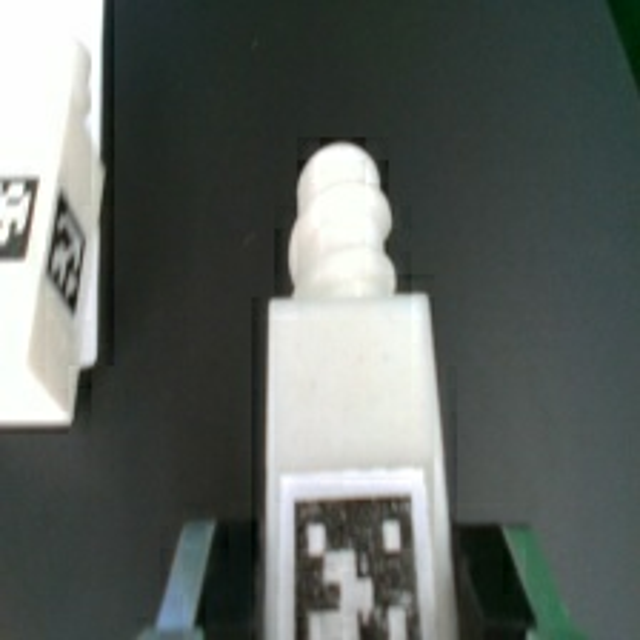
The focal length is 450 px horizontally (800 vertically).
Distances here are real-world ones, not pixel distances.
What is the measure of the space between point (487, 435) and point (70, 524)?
0.475 ft

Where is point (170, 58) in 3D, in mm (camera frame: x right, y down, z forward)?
(-69, -64, 202)

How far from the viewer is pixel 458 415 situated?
166 mm

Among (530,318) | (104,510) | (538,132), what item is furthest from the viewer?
(538,132)

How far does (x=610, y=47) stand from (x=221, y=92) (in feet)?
0.600

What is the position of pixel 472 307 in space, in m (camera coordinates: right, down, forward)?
(0.058, -0.002, 0.177)

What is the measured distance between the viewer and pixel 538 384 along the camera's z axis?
170 millimetres

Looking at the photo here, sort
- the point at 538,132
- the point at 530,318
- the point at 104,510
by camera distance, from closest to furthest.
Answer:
1. the point at 104,510
2. the point at 530,318
3. the point at 538,132

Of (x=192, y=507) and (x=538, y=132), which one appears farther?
(x=538, y=132)

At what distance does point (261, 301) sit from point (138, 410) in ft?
0.160

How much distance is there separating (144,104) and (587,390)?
19.0 cm

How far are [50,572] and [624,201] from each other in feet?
0.766

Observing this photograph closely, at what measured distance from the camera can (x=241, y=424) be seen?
0.161 meters

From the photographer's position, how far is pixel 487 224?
18.7 cm

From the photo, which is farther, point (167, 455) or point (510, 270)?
point (510, 270)

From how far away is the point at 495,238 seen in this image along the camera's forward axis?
18.6cm

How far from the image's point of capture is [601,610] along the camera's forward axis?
151 mm

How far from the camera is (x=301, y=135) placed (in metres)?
0.194

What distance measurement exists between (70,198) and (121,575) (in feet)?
0.245

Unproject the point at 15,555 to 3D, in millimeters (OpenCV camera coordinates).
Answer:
(-101, 44, 147)

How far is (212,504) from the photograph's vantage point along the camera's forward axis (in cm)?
15.3

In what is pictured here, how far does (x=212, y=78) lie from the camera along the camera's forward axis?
0.657ft

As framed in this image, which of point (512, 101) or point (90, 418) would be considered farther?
point (512, 101)
